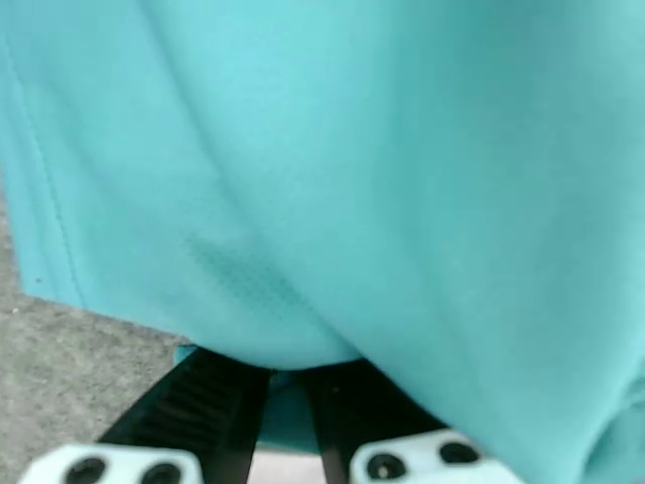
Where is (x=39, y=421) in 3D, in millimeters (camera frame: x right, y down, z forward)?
(-79, 53, 133)

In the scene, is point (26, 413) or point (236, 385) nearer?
point (236, 385)

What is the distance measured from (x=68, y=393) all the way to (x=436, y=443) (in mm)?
105

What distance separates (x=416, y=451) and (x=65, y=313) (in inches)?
3.72

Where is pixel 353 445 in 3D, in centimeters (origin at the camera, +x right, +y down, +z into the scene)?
(0.7, 3.5, 7.8)

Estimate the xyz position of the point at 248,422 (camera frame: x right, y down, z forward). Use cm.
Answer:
(-1.3, 3.8, 9.4)

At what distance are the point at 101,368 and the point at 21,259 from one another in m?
0.037

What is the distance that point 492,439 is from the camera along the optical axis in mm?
76

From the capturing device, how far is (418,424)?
3.24 inches

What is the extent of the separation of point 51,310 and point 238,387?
61 mm

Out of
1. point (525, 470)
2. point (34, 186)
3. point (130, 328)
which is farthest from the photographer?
point (130, 328)

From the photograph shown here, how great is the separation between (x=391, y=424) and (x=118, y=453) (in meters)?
0.046

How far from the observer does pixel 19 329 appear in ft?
0.398

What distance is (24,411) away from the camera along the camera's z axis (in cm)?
13.2

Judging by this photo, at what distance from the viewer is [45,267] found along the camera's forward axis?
106 mm

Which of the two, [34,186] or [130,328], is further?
[130,328]

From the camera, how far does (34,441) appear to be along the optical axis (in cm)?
13.6

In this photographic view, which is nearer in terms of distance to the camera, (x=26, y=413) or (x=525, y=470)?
(x=525, y=470)

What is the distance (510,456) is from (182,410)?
0.058 m

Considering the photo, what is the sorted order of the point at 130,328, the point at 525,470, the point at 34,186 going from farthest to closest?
1. the point at 130,328
2. the point at 34,186
3. the point at 525,470

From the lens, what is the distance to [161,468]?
71 mm

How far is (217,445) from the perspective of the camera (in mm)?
79

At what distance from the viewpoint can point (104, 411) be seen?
5.22 inches
